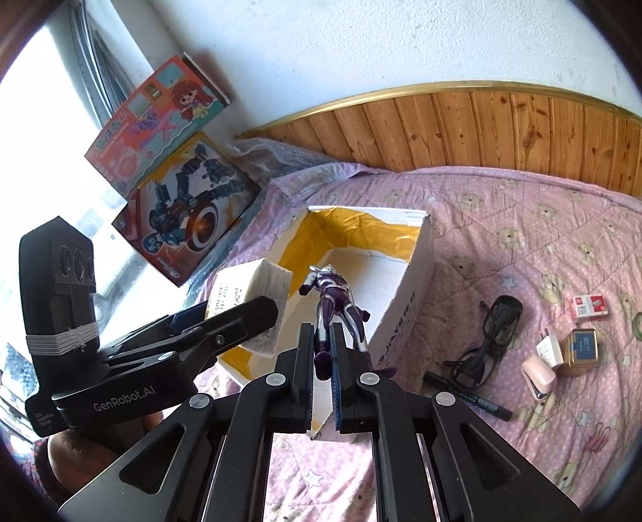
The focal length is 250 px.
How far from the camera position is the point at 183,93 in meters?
0.588

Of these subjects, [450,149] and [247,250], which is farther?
[247,250]

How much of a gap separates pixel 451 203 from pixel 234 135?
819 mm

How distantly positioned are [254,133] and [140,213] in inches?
19.22

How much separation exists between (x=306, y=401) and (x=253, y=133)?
0.923 metres

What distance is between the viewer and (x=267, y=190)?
0.776 metres

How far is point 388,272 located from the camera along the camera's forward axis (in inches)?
16.77

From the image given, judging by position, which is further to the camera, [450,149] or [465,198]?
[450,149]

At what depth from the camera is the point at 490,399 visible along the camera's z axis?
0.218 metres

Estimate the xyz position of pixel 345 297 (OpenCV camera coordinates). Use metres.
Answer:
(0.017, 0.019, 0.149)

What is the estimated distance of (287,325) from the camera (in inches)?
17.48

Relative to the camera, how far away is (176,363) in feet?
0.256

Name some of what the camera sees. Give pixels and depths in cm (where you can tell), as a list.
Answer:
- red-and-white small box [589, 306]
- pink stapler [537, 374]
- black marker [468, 395]: 22.8 cm
- tissue pack [250, 292]: 13.4 cm
- gold tin [581, 351]

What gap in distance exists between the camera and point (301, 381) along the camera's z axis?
78 mm

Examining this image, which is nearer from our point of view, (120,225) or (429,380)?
(429,380)

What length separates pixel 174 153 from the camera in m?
0.662

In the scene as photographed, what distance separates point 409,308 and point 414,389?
10.9cm

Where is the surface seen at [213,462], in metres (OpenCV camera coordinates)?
(-0.031, 0.058, 0.051)
